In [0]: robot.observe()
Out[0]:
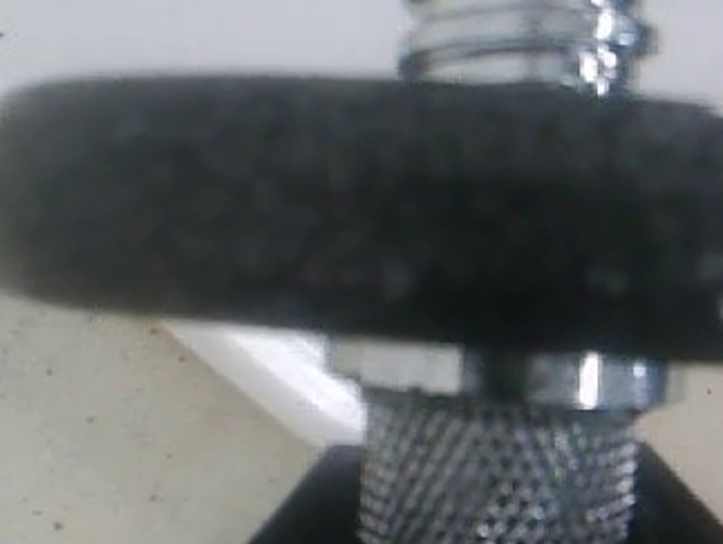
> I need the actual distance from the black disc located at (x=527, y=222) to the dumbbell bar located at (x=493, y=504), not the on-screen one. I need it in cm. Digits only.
3.2
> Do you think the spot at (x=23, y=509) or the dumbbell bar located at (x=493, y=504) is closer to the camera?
dumbbell bar located at (x=493, y=504)
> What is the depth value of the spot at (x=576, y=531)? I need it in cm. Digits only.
8.9
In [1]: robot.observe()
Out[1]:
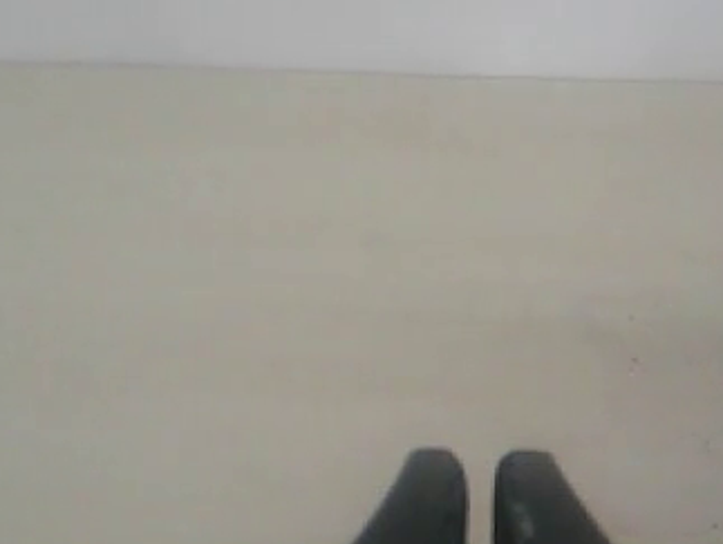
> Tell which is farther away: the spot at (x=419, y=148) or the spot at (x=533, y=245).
spot at (x=419, y=148)
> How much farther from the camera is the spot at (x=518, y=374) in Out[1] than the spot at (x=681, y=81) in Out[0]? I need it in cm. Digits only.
16.3
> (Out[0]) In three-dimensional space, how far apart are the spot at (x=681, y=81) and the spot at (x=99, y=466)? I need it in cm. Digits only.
15.9
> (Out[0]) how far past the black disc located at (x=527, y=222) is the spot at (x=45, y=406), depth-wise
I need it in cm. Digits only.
16.9
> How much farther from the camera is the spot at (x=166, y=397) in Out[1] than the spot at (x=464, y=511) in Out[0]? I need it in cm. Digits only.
34.6
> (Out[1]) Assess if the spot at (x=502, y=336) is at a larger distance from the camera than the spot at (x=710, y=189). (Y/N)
N
